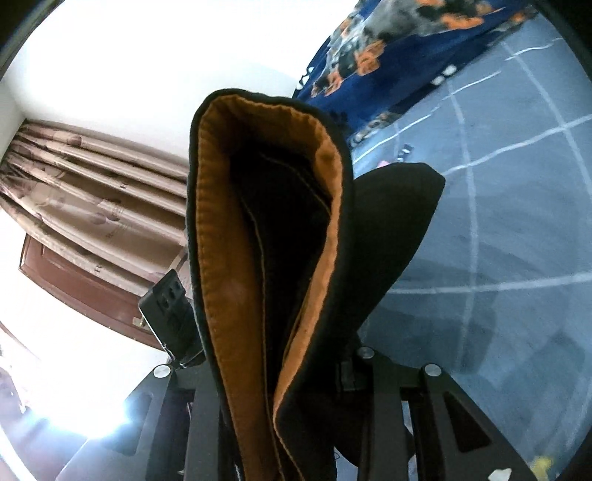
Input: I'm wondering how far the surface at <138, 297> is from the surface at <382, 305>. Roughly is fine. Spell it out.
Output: One hundred twenty-one centimetres
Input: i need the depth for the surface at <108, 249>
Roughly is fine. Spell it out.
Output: Eighty-three centimetres
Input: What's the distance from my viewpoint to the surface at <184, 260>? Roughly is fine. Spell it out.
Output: One hundred four centimetres
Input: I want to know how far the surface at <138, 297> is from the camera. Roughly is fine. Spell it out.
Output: Ninety-eight centimetres
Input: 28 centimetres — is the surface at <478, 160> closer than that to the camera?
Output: Yep
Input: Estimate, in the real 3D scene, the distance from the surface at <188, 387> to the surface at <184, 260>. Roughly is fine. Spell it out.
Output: One hundred ten centimetres
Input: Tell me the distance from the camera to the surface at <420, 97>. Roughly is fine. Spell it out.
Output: Twenty-four centimetres
